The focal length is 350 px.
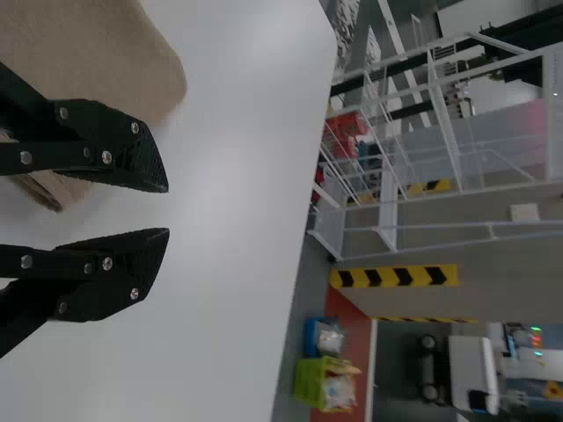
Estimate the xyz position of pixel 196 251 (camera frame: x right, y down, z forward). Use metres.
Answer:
(-0.098, 0.048, 0.384)

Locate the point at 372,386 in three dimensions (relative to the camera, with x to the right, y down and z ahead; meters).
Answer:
(0.692, 1.416, 2.737)

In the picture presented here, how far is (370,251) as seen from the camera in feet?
7.557

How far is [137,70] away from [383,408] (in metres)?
3.238

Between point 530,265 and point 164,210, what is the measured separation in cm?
196.4

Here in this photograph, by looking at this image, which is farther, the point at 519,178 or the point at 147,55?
the point at 519,178

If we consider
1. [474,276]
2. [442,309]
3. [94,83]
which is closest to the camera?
[94,83]

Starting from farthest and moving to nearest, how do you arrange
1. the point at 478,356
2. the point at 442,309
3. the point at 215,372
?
the point at 478,356, the point at 442,309, the point at 215,372

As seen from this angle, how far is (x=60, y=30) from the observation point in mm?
283

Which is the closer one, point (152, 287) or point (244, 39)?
point (152, 287)

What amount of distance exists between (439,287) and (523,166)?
896 mm

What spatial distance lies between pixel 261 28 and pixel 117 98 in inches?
13.46

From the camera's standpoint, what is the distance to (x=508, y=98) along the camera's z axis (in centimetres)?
743.7

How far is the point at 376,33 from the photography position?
14.424ft

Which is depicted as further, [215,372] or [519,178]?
[519,178]

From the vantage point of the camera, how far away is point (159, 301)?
0.336 metres

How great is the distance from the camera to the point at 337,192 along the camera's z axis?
231.3cm

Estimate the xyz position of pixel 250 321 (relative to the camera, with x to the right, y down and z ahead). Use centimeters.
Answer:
(-4.4, 14.1, 43.4)

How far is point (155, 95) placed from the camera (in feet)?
1.099

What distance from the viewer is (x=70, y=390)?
0.849 ft

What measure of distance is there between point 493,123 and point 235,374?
261.4 centimetres

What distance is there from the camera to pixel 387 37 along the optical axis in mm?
4761

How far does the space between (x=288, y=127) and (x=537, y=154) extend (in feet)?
6.691
